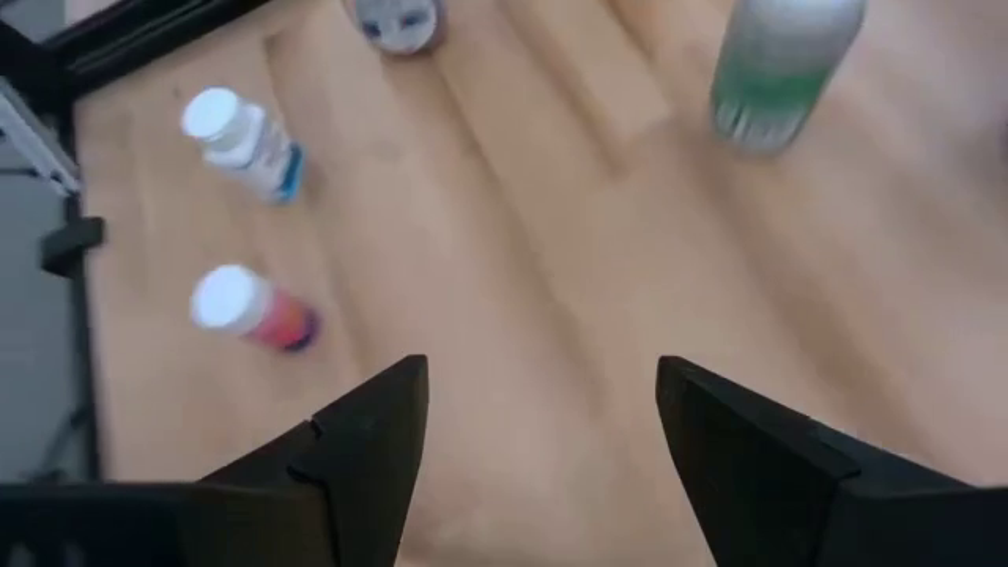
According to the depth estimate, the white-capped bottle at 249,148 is 34.7 centimetres from the camera.
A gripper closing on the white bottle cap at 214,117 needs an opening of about 4.1 centimetres.
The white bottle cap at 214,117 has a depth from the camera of 33.1 centimetres.
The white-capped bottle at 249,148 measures 5.0 centimetres across.
